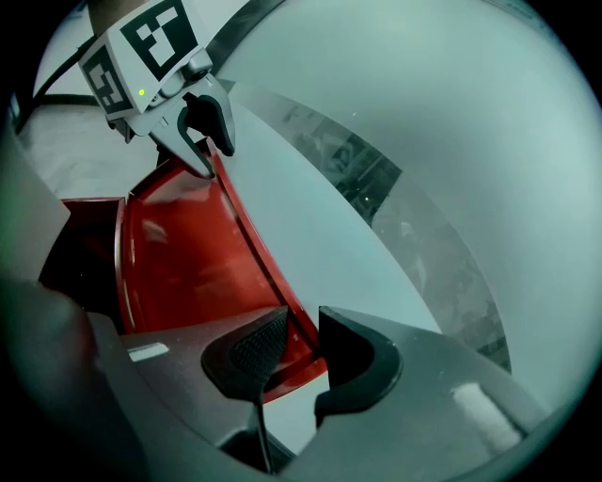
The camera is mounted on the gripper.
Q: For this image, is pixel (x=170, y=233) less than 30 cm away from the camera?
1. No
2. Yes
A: 2
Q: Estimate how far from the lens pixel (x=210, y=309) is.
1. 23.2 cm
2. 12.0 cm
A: 2
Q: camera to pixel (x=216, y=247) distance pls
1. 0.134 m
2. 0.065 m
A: 1
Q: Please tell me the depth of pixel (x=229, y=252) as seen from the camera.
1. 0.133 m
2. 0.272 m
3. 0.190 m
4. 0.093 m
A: 1
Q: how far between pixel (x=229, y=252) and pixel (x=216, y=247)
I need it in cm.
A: 1.7 cm
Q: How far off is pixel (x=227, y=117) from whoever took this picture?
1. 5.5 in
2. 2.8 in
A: 1
